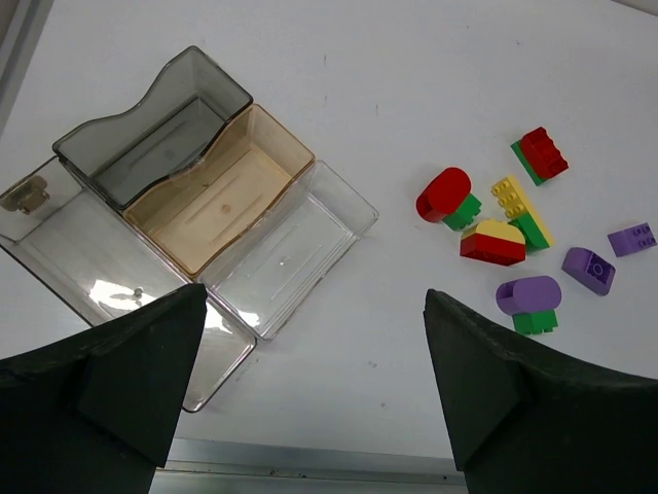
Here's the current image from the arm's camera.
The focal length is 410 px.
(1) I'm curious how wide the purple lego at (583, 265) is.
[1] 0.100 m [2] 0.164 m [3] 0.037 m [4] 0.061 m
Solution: 3
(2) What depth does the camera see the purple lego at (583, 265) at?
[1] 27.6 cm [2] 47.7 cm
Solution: 2
